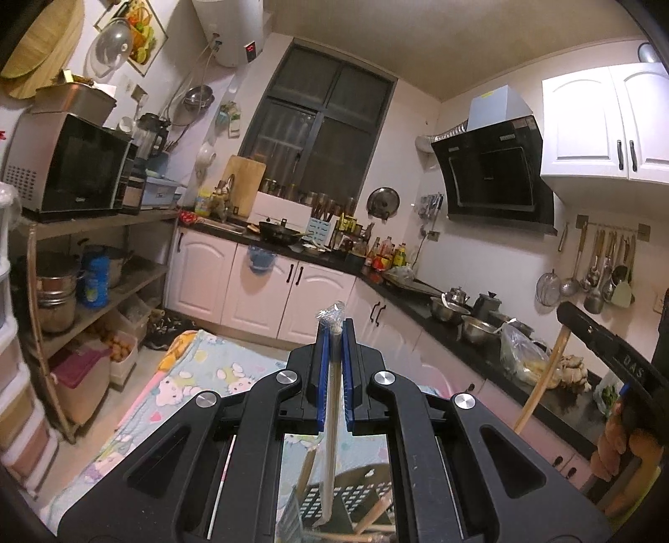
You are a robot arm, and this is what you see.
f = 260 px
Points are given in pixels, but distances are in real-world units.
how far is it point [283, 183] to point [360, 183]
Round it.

0.7 m.

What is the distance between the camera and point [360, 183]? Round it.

2.3 m.

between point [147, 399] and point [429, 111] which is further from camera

Point [429, 111].

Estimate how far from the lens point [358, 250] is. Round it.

2.2 m.

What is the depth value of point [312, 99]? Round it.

2.1 m.

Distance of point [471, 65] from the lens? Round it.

1.4 m.

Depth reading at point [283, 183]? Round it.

2.2 m.

